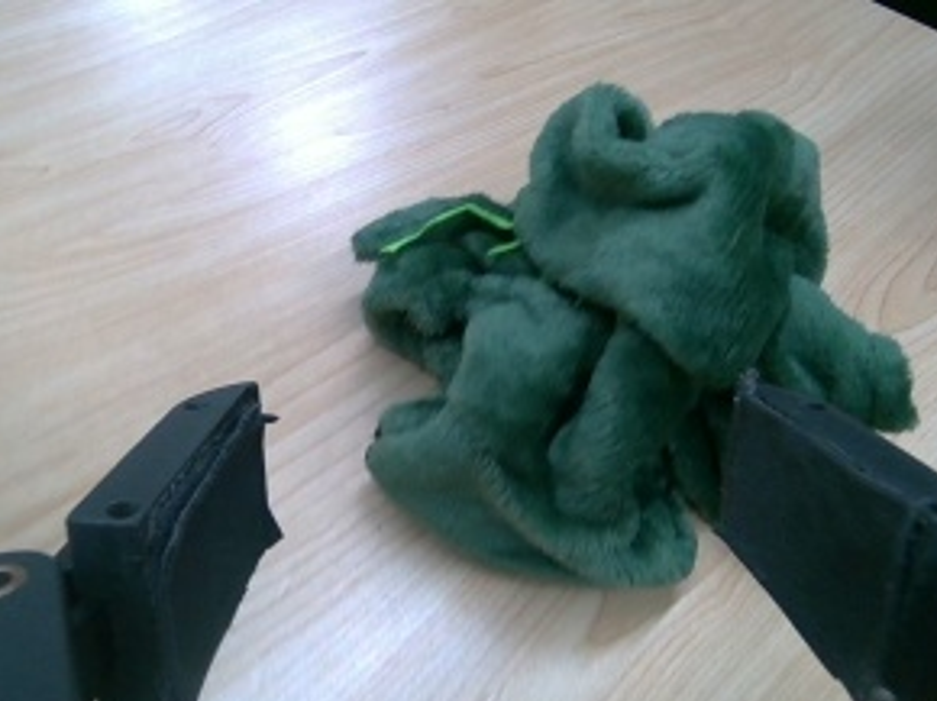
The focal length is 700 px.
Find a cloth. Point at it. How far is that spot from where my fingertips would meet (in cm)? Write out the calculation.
Where the fingertips would meet: pixel (483, 434), depth ~ 11.4 cm
Cloth: pixel (586, 305), depth ~ 17.9 cm
Forward = object depth - fingertip depth = 17.9 - 11.4 = 6.5 cm
Right of the fingertips ~ 3.2 cm
Down from the fingertips ~ -2.9 cm
Distance = sqrt(forward**2 + right**2 + down**2) = sqrt(6.5**2 + 3.2**2 + (-2.9)**2) = 7.8 cm
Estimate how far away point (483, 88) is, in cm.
35.4
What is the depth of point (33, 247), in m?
0.268
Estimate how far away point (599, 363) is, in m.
0.171
